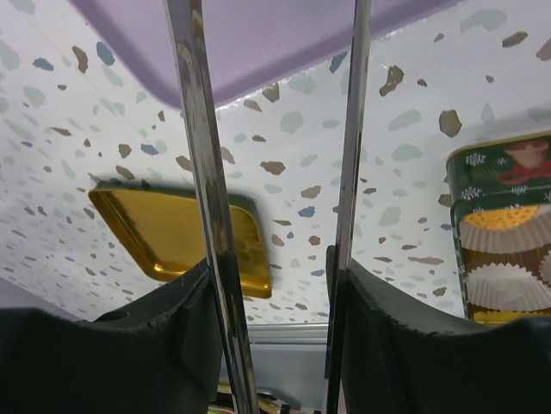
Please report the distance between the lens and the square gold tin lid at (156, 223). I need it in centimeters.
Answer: About 37.1 cm.
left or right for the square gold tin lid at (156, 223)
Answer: Left.
